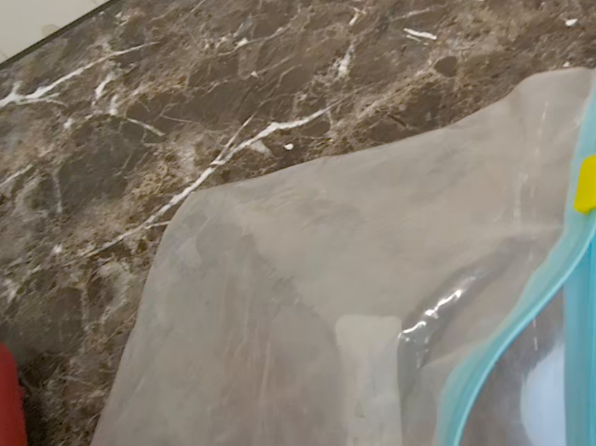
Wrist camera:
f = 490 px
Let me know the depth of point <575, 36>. 28.2 cm
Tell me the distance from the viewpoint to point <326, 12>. 38.8 cm
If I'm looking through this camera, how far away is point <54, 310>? 40.8 cm
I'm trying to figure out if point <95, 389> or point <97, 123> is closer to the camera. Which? Point <95, 389>
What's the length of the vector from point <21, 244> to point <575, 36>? 42.8 cm
